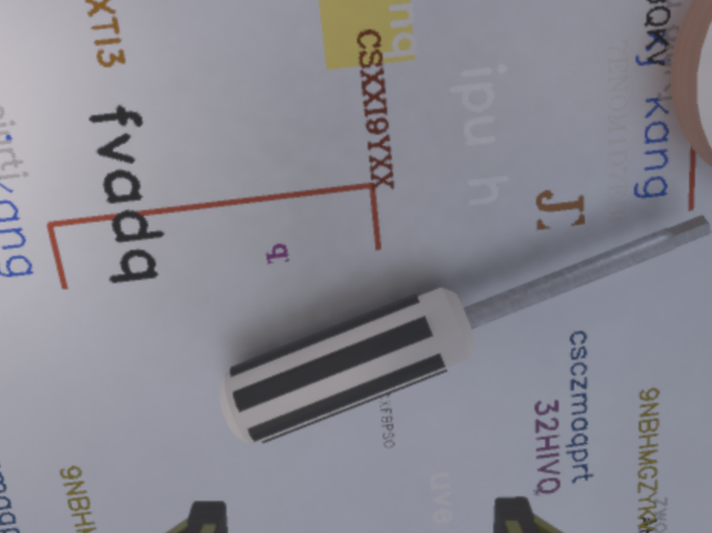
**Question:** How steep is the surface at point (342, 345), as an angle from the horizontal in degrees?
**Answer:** 69 deg

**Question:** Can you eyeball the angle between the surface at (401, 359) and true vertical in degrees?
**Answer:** 83 deg

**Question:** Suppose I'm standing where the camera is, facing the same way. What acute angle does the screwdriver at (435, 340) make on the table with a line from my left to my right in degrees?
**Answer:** 22 deg

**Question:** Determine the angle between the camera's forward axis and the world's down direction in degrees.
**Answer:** 21 deg

